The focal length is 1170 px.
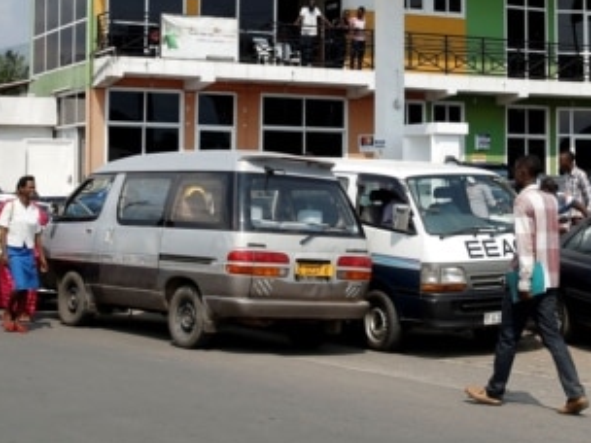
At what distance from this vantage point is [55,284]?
15034 millimetres

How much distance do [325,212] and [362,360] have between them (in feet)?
5.21

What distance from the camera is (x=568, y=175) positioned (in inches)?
657

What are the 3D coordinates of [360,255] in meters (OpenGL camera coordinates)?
(0.67, -0.35, -12.05)

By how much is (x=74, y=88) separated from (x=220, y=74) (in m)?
4.67

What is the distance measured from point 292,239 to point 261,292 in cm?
61

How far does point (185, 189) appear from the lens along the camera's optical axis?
12.7 metres

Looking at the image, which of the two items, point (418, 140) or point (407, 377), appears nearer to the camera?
point (407, 377)

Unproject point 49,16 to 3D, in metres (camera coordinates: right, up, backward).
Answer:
(-6.86, 5.78, -33.63)

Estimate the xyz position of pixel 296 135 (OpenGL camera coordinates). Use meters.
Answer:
(0.04, 2.34, -31.65)

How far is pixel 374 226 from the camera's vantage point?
12.8m

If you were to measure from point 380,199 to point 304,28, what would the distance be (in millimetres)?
17024

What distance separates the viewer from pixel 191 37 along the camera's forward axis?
28119 millimetres

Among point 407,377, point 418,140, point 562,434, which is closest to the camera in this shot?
point 562,434

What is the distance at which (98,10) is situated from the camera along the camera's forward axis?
29817 mm

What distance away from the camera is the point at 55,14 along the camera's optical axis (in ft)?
108

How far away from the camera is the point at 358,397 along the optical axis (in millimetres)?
9484

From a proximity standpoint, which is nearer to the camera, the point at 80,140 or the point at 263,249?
the point at 263,249

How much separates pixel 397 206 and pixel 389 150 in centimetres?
698

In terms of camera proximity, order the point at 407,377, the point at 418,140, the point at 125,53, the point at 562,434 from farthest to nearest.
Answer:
the point at 125,53
the point at 418,140
the point at 407,377
the point at 562,434

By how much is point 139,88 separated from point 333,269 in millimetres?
18824

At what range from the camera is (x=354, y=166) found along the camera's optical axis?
1357 centimetres

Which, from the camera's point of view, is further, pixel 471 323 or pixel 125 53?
pixel 125 53
